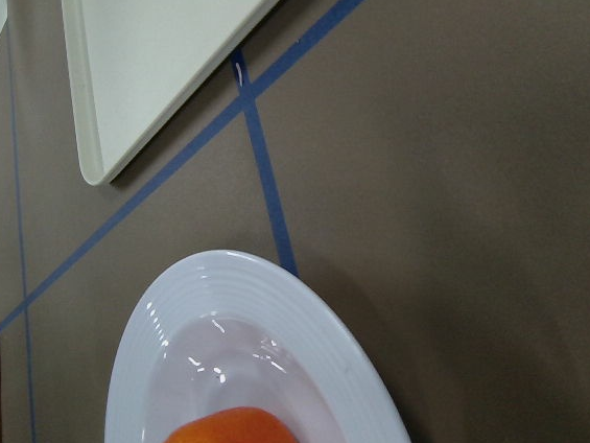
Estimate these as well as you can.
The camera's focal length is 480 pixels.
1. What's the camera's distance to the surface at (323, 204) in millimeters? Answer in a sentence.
By my estimate, the surface at (323, 204) is 229 millimetres from the camera.
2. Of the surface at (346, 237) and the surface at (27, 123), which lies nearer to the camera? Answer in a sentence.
Between the surface at (346, 237) and the surface at (27, 123), the one more in the foreground is the surface at (346, 237).
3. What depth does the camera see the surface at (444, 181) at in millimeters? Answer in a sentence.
The estimated depth of the surface at (444, 181) from the camera is 186 millimetres.
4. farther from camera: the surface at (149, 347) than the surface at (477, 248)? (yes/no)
Yes.
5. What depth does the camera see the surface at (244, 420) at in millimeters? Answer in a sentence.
In camera coordinates, the surface at (244, 420) has a depth of 211 millimetres.
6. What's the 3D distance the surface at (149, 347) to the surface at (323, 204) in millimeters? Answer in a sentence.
The surface at (149, 347) and the surface at (323, 204) are 131 millimetres apart.
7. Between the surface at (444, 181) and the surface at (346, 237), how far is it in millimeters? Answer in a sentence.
The real-world distance between the surface at (346, 237) and the surface at (444, 181) is approximately 52 millimetres.
